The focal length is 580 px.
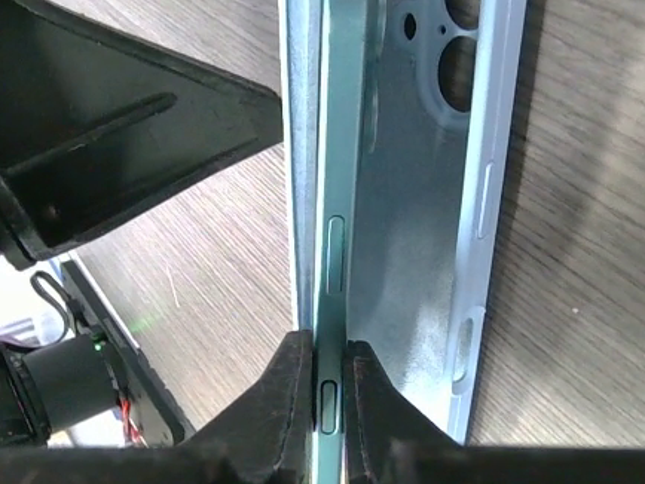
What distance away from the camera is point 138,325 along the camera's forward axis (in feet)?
1.31

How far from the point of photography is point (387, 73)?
134 mm

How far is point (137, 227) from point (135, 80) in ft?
0.65

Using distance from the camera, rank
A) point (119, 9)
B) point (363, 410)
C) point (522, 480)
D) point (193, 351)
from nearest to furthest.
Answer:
point (522, 480) < point (363, 410) < point (119, 9) < point (193, 351)

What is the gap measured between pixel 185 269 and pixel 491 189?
8.15 inches

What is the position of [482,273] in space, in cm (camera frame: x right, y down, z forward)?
(3.8, 0.8, 13.9)

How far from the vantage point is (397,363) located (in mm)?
172

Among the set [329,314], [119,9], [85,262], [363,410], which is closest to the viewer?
[363,410]

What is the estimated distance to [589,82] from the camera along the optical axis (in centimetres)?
11.3

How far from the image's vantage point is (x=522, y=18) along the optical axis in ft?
0.38

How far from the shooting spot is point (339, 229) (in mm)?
108

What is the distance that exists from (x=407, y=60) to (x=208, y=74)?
0.192 ft

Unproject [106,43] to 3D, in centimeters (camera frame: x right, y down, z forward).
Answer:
(-5.4, -4.9, 14.9)

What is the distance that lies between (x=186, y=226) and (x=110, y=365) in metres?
0.19

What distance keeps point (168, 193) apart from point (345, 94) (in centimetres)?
8.2

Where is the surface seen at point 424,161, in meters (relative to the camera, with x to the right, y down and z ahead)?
(0.025, -0.019, 0.141)

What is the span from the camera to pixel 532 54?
0.12 m

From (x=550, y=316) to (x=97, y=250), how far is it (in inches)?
14.28

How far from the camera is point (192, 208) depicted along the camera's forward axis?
27.5cm

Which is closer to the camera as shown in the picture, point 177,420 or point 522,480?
point 522,480

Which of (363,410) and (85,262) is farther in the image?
(85,262)

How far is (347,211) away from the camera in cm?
10.7

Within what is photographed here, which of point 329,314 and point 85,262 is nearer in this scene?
point 329,314
